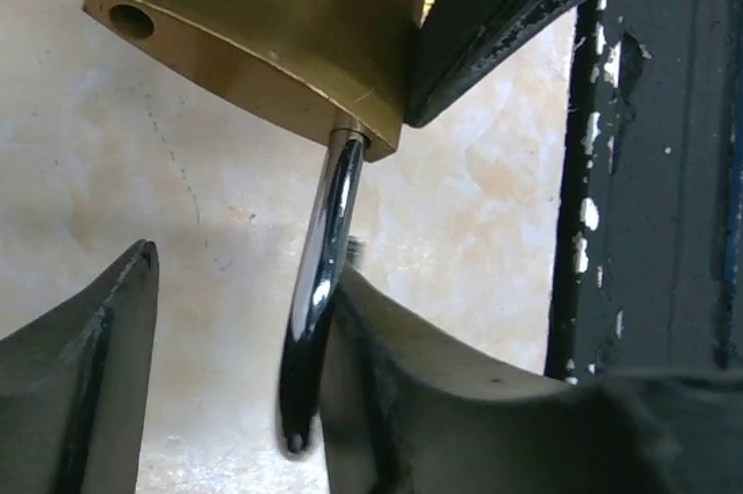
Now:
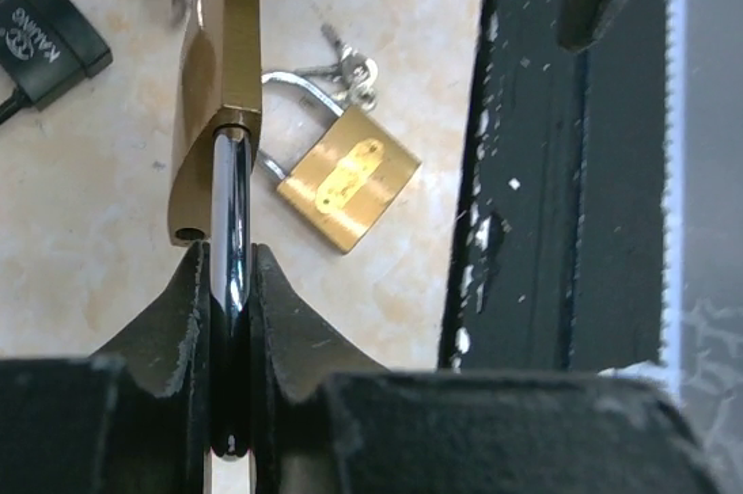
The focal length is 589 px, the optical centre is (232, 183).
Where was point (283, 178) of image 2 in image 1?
hidden
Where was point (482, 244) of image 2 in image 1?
[613, 80]
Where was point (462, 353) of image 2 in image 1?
[589, 231]
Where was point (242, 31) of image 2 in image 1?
moved
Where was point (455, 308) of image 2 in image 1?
[578, 171]
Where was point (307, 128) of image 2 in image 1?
out of view
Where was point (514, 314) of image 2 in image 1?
[657, 172]
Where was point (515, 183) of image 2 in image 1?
out of view
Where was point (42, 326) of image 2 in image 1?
[14, 251]
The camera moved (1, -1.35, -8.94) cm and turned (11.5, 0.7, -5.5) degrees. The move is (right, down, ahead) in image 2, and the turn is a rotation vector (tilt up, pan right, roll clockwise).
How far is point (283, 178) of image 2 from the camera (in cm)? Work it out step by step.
Match in image 1: hidden, so can't triangulate
Depth ≈ 31.0 cm
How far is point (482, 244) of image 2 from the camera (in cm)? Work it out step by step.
Match in image 1: (613, 80)
Lens distortion: small
Without the rotation = (613, 80) rotated by (-11.5, -0.7, 5.5) degrees = (602, 235)
Disparity in x = 602 - 482 = 120 px
Pixels from centre = 602 - 232 = 370 px
Depth = (focal length × move right - pixels from centre × move ahead) / disparity = (589 × 1 - 370 × (-8.94)) / 120 = (589 - (-3307.8)) / 120 = 3896.8 / 120 = 32.5 cm
